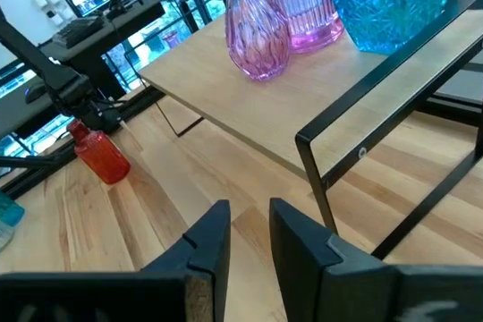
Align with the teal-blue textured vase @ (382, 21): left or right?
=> right
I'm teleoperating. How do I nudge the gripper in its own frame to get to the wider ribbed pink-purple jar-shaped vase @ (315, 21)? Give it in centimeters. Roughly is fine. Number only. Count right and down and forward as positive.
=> +8, -8, +20
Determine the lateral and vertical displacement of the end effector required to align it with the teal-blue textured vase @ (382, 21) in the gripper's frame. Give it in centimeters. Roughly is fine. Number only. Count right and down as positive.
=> +11, -8
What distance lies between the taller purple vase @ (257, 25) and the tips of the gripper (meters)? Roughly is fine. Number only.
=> 0.19
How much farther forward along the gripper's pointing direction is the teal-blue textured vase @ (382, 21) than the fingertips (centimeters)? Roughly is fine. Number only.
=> 14
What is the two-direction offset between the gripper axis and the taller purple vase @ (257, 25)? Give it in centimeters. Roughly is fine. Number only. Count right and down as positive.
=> +2, -8
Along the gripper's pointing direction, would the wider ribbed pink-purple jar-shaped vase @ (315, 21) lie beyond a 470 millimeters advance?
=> No
